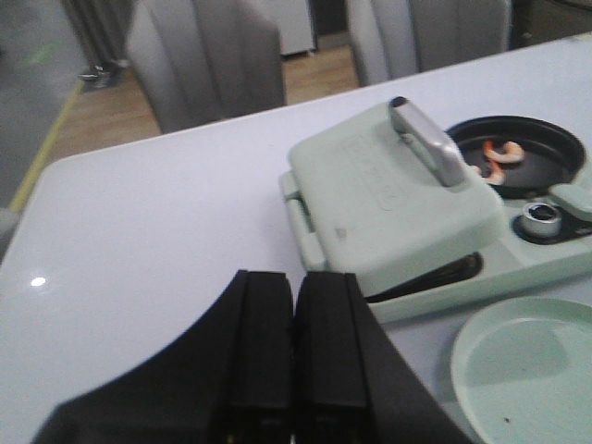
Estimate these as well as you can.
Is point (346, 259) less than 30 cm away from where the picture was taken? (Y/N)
N

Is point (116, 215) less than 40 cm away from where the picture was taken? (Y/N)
N

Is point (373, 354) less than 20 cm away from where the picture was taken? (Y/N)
Y

